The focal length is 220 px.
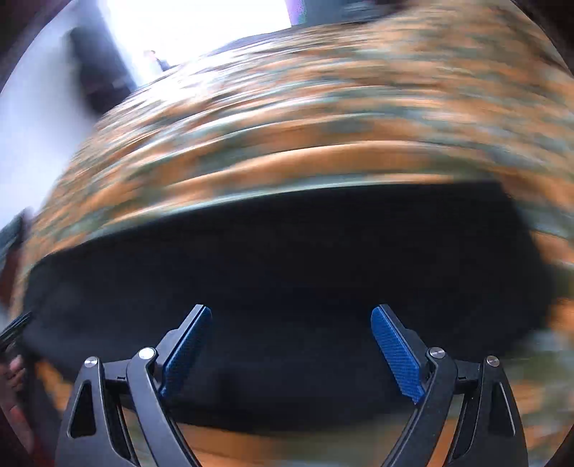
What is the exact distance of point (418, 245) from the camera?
0.386 ft

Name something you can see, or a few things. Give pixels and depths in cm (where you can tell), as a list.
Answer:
- cover [322, 118]: 17.6 cm
- pants [287, 259]

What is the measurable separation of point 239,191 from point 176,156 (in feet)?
0.363

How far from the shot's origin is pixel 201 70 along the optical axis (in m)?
0.465

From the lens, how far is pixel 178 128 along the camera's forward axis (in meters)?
0.245

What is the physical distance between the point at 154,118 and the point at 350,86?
35.4 cm

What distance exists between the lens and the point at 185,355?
0.258 feet

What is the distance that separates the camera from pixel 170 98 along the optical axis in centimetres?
36.5

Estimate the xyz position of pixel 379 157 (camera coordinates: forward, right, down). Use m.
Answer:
(0.135, 0.061, -0.061)

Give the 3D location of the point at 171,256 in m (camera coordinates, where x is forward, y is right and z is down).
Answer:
(0.147, -0.088, 0.007)

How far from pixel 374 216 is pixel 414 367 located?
0.083 m

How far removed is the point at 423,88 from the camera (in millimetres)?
189

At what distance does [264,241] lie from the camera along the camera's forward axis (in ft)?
0.435

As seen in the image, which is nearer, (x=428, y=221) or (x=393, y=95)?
(x=428, y=221)

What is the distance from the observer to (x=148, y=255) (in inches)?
5.92

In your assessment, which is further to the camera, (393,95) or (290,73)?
(290,73)

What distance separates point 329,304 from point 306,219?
54 millimetres

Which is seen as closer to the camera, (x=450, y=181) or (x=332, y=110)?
(x=450, y=181)
